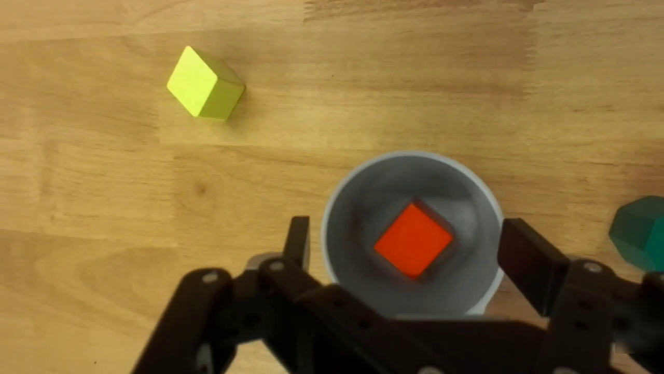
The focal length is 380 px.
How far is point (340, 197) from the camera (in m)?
0.188
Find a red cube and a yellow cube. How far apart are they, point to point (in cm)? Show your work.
Red cube: pixel (414, 239), depth ≈ 19.9 cm
Yellow cube: pixel (204, 85), depth ≈ 22.3 cm
Gap across the image ≈ 14.7 cm
Depth gap = 22.3 - 19.9 = 2.4 cm
Distance = √(gap across the image² + depth gap²) = √(14.7² + 2.4²) = 14.9 cm
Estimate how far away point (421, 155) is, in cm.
17.3
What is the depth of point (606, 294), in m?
0.097
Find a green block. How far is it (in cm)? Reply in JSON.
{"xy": [640, 234], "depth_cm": 17.9}
